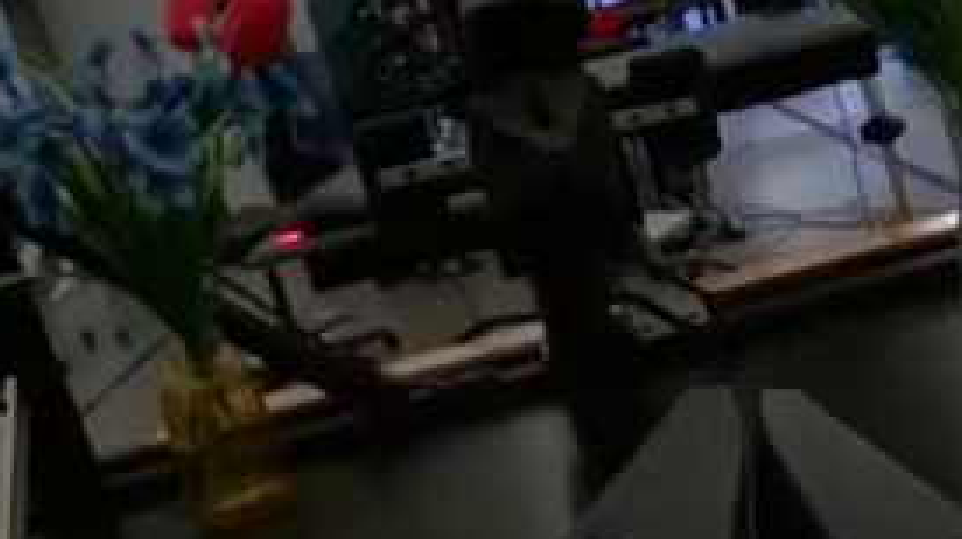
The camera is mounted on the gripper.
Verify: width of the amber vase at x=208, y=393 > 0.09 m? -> nope
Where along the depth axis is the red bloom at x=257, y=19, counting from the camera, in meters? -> 0.593
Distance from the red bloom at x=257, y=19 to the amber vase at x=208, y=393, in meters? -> 0.232
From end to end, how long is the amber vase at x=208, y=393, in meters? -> 0.100
